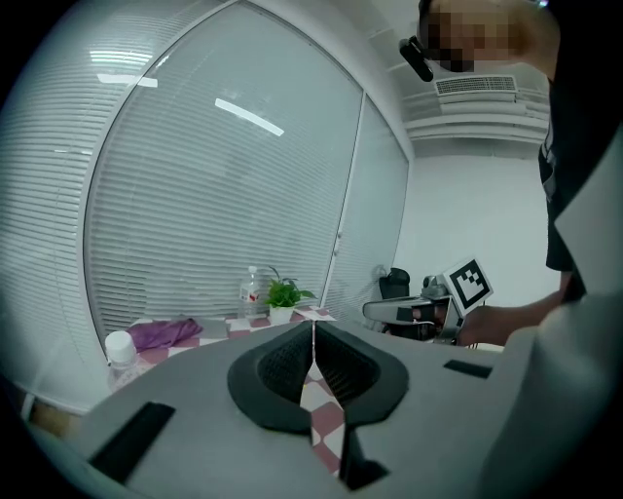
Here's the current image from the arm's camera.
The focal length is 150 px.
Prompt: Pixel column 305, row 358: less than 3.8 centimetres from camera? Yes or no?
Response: No

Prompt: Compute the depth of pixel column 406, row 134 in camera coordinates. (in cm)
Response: 141.3

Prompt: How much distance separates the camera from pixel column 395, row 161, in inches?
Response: 51.3

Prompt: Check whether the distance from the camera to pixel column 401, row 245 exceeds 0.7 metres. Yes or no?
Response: Yes

